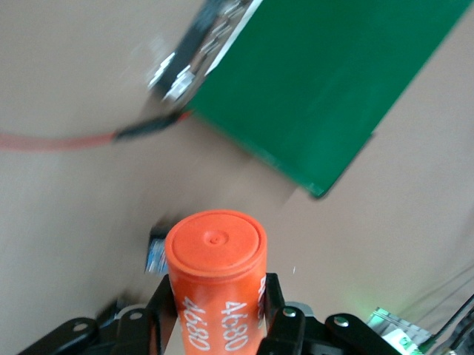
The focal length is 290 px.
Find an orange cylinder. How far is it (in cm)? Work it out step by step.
Position in the image: (215, 248)
Opposite edges: (171, 282), (264, 282)
Size in the image = 264 − 171 = 93 px
Real size ≈ 4.1 cm
Distance from the camera = focal length × real size ÷ size in the image = 290 × 4.1 ÷ 93 = 12.8 cm
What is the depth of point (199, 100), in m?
0.204
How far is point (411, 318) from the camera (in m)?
0.529
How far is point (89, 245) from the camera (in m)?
0.288
